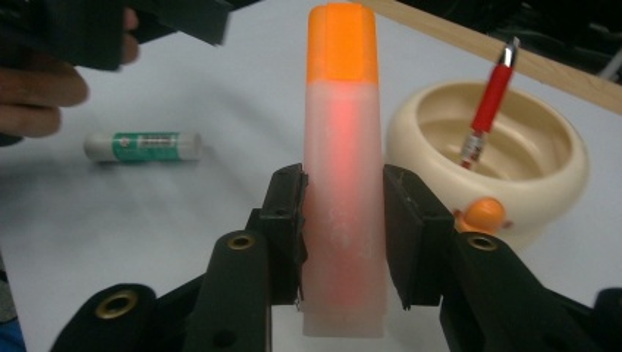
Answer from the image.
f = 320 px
- Point 200,129 vs the ribbed cream holder near 514,157, which is nearer the lens?
- Of point 200,129 and the ribbed cream holder near 514,157, the lower depth value goes to the ribbed cream holder near 514,157.
- What's the depth to point 214,154? Use inches.
- Along the camera's viewing axis, point 214,154 is 11.5 inches out.
- depth of point 542,275
Use inches.
- From the viewpoint of this photo, point 542,275 is 8.5 inches away.
- does the camera sit more than 3 inches from point 470,101
- yes
